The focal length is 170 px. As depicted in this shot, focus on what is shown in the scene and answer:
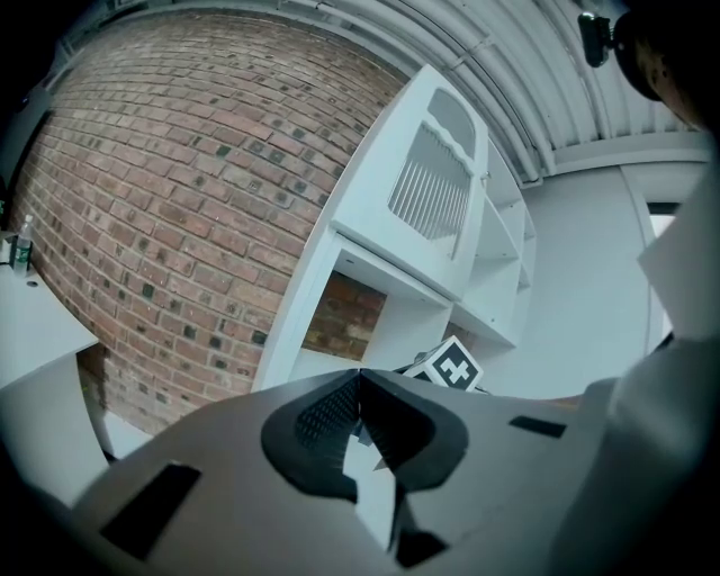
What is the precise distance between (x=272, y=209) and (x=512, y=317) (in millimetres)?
1118

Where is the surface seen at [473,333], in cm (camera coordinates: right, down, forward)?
(65.8, 27.6, 86.3)

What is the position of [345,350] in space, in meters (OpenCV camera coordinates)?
(-0.049, 0.227, 0.575)

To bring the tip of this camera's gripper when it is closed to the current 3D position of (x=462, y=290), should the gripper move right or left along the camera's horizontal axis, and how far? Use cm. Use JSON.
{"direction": "right", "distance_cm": 20.3}

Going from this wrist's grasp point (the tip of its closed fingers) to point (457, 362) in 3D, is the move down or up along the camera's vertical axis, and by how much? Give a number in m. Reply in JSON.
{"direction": "down", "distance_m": 0.039}

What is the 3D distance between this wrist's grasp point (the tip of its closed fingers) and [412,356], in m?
0.292

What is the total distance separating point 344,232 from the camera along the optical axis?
21.4 cm

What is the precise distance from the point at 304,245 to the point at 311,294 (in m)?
0.323

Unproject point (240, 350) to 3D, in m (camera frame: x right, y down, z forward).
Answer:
(-0.355, 0.191, 0.426)

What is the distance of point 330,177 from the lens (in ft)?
1.636

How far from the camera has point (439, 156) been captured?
0.278 m

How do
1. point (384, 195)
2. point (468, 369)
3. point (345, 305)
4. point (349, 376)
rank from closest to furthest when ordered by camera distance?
point (349, 376), point (468, 369), point (384, 195), point (345, 305)

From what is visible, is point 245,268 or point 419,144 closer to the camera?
point 419,144

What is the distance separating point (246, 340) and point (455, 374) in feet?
1.701

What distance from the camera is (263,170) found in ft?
1.345

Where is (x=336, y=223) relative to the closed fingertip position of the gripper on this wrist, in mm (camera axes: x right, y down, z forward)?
(-36, -132, 93)

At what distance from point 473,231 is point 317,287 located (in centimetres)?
34.4

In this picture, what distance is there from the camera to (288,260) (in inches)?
18.52

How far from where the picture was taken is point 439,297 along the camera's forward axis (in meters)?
0.312

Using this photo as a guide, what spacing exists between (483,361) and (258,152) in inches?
51.84

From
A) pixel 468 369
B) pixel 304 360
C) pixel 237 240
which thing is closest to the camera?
pixel 468 369

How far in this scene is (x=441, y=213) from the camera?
28.5 centimetres

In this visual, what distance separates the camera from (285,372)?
201mm

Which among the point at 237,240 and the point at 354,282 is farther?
the point at 354,282

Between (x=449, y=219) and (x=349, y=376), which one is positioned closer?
(x=349, y=376)

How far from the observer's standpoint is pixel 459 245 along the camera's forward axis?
0.306m

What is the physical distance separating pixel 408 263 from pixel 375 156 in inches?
6.62
